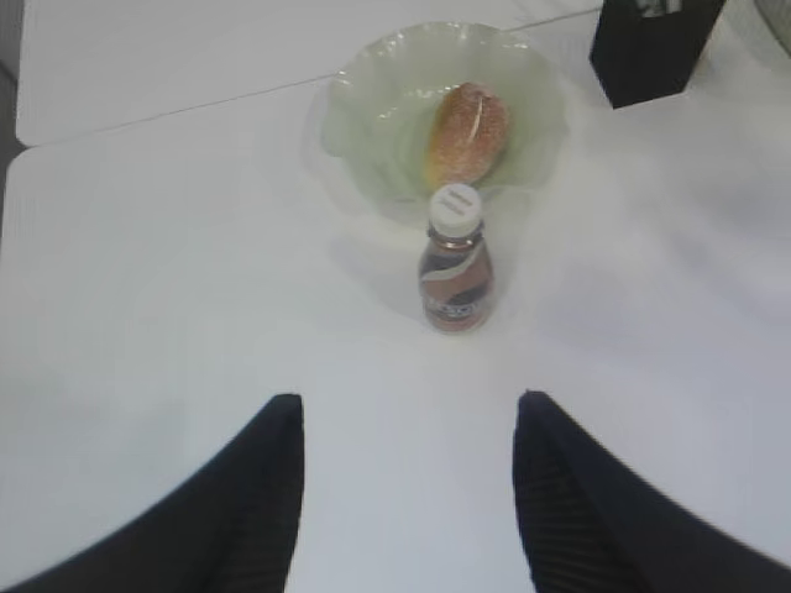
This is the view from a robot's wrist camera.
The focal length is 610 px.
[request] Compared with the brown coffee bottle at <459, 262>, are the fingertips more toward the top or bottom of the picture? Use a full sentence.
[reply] The fingertips are closer to the bottom edge than the brown coffee bottle at <459, 262>.
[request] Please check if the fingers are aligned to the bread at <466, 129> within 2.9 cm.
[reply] no
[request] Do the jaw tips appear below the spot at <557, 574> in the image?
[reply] No.
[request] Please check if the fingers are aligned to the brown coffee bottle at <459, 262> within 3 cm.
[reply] no
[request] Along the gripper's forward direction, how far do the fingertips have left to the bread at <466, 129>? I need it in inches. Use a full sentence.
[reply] In the gripper's forward direction, the gap from the tips to the bread at <466, 129> measures 17.1 in.
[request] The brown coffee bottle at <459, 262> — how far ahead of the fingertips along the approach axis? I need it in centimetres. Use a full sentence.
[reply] The forward distance from the fingertips along the approach axis to the brown coffee bottle at <459, 262> is 28.1 cm.
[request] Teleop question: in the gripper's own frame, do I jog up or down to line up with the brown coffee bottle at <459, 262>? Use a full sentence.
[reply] In the gripper's frame, the vertical direction toward the brown coffee bottle at <459, 262> is down.
